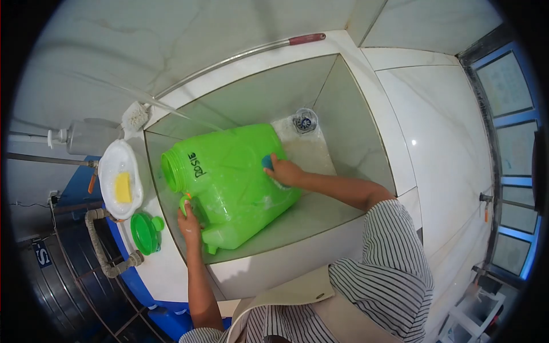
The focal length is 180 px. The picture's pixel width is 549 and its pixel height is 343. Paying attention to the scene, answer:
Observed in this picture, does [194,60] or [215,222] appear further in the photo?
[215,222]

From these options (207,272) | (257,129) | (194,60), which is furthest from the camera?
(257,129)

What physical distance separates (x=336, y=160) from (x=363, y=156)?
0.815 feet

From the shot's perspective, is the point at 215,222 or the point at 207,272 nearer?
the point at 207,272

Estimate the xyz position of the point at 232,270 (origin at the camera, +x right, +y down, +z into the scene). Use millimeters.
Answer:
(-112, 247, 378)

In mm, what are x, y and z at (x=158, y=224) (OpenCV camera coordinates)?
(-309, 139, 368)

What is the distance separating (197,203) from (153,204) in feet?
0.516

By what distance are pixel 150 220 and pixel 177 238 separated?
89 millimetres

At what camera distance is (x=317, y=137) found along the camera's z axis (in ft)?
2.559

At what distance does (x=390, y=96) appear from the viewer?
360mm

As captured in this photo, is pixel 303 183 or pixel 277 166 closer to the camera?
pixel 303 183

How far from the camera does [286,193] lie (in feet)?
1.868

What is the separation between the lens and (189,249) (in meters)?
0.350

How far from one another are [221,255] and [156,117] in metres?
0.417

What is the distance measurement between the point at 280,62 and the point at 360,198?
14.00 inches

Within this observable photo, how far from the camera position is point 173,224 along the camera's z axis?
404 millimetres

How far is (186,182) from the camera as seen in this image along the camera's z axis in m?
0.405

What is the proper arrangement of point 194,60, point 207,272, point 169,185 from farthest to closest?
1. point 169,185
2. point 207,272
3. point 194,60

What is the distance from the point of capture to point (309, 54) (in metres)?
0.361

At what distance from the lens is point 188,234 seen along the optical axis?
0.366 meters

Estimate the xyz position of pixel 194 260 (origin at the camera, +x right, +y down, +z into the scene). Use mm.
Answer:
(-192, 206, 338)

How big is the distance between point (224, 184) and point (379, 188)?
35.9 centimetres

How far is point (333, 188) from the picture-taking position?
37.8 cm
